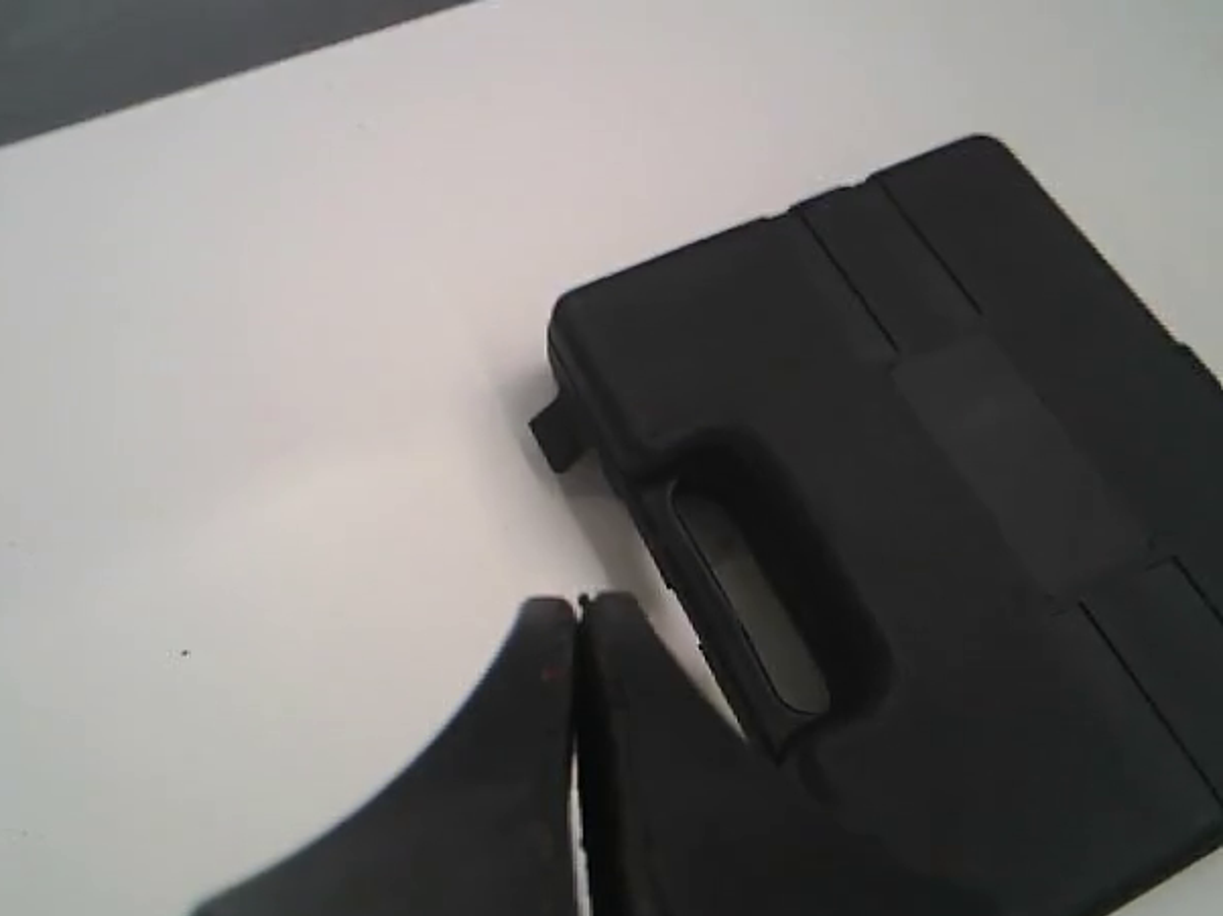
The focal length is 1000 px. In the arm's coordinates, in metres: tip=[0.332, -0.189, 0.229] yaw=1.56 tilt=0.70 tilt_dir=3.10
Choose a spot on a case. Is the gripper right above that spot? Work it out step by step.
Case: at (898, 488)
Going straight down, the gripper lands at: (558, 768)
Gap right in the picture ≈ 0.114 m
Gap up in the picture ≈ 0.087 m
Picture right, in the arm's axes = (cos(yaw), sin(yaw)) = (cos(1.56), sin(1.56)) = (0.011, 1.000)
Picture up, in the arm's axes = (-sin(yaw), cos(yaw)) = (-1.000, 0.011)
Move = gap right * picture right + gap up * picture up = 0.114 * (0.011, 1.000) + 0.087 * (-1.000, 0.011) = (-0.086, 0.115) m
New position = tip + move = (0.332, -0.189) + (-0.086, 0.115) = (0.246, -0.074) m
Distance to move = sqrt((-0.086)^2 + 0.115^2) = 0.144 m
Lined up (within 0.02 m)? 0.144 >= 0.02, so no
